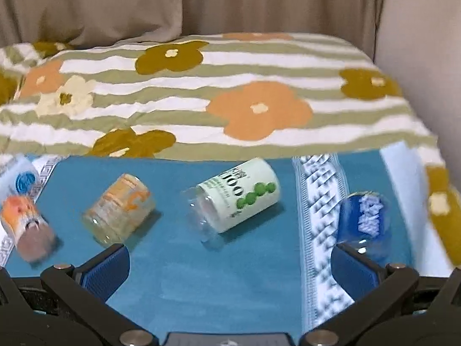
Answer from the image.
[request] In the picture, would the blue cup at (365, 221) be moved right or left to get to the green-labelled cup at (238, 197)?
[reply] Left.
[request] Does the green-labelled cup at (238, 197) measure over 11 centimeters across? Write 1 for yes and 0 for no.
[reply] 0
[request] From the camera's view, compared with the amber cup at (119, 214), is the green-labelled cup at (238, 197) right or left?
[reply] Right.
